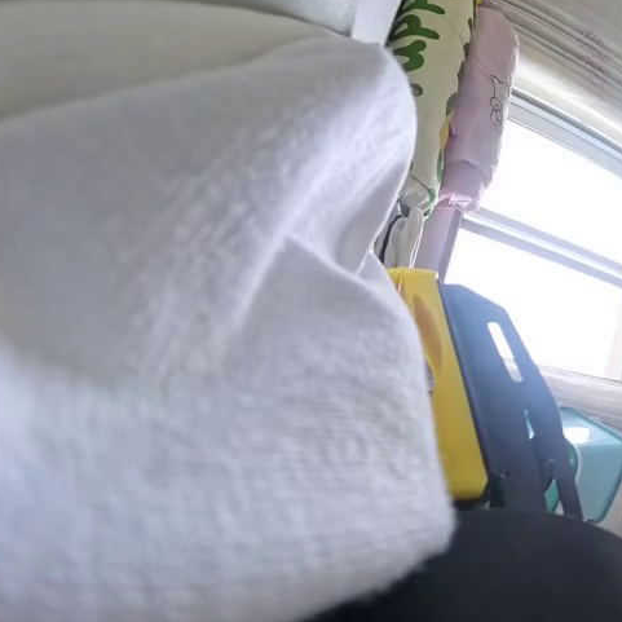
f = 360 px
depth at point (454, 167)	4.6 ft
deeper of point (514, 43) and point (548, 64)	point (548, 64)
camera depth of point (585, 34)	5.5 ft
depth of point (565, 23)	5.6 ft
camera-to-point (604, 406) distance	6.4 ft
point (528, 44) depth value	5.8 ft
